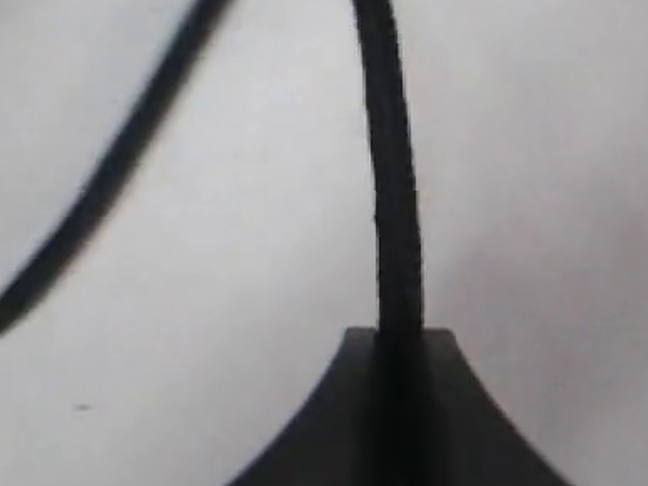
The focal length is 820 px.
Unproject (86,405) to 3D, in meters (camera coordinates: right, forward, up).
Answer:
(-0.052, 0.188, -0.035)

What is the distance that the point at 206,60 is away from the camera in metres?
0.174

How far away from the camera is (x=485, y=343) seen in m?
0.175

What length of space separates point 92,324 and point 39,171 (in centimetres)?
3.5

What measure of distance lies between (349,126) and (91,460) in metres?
0.093

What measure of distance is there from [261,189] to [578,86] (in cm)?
7.0

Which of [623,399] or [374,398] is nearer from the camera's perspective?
[374,398]

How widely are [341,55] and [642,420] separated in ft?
0.325

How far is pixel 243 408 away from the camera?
18.4 centimetres

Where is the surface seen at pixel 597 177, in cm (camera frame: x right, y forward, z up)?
(5.7, 16.7, 1.3)

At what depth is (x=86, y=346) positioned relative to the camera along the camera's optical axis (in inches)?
7.34

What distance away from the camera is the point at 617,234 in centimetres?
16.8

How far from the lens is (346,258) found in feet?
0.578

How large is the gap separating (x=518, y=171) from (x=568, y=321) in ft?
0.110

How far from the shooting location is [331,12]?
0.169 m

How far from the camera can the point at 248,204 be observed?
6.98 inches

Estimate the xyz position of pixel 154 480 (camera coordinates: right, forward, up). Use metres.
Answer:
(-0.037, 0.189, -0.052)

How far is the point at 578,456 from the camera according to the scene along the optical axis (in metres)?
0.176

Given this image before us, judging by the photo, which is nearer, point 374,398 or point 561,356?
point 374,398

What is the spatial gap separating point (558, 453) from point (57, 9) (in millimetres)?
142
